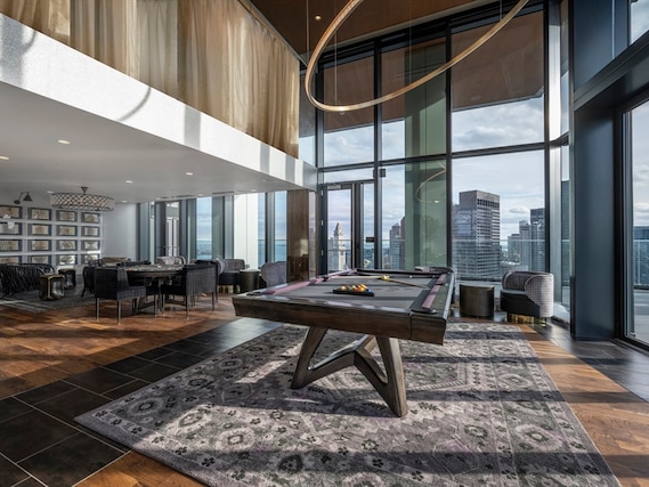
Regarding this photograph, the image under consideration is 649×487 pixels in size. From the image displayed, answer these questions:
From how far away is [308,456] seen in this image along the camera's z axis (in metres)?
1.81

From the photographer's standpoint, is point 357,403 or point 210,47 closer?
point 357,403

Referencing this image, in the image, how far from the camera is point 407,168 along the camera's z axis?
21.6 feet

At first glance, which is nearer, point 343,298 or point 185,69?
point 343,298

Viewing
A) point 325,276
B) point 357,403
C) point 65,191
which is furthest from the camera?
point 65,191

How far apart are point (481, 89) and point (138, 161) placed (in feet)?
20.9

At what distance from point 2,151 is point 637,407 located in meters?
7.45

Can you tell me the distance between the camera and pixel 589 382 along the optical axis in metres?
2.71

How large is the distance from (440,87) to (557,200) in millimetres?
3098

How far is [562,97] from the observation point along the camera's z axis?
5163 millimetres

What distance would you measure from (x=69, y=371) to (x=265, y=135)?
4.55 meters

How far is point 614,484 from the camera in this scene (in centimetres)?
155

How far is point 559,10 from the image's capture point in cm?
540

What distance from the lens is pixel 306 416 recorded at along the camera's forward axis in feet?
7.27

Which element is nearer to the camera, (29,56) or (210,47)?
(29,56)

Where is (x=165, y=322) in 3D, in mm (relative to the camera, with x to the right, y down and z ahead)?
(-2449, 1221, 4953)

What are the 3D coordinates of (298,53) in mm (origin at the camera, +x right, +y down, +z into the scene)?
(-560, -4173, 6884)

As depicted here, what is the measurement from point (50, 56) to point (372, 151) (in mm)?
5452

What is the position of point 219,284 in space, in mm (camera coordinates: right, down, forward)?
(-2517, 991, 7660)

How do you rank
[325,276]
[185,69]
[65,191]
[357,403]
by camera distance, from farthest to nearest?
[65,191], [185,69], [325,276], [357,403]

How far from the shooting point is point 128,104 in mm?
3380

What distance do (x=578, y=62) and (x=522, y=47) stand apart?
93.1 inches

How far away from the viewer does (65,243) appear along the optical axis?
30.8 feet
